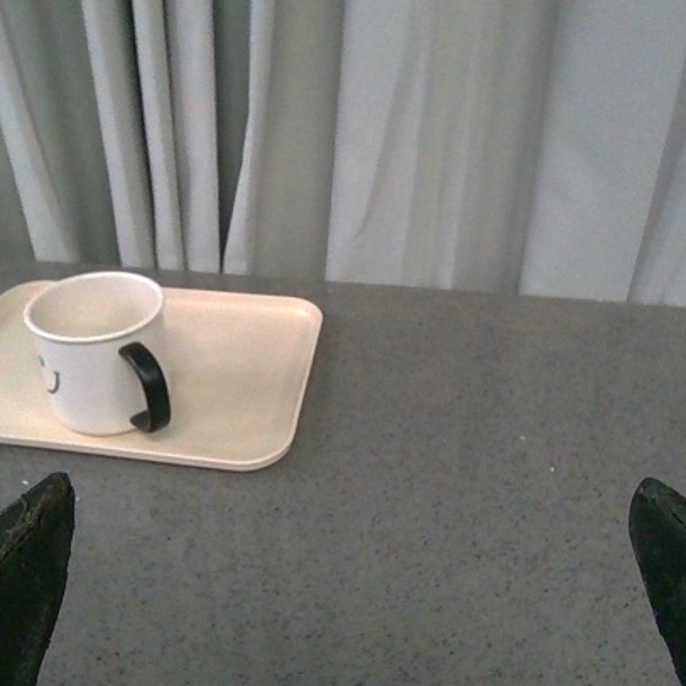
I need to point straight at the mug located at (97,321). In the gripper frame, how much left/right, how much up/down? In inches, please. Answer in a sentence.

The sideways and vertical offset from the gripper's axis to the mug located at (97,321) is 6.4 inches left and 6.7 inches down.

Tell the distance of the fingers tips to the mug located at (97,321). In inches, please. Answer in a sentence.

Measured at the fingertips, my distance to the mug located at (97,321) is 17.4 inches.

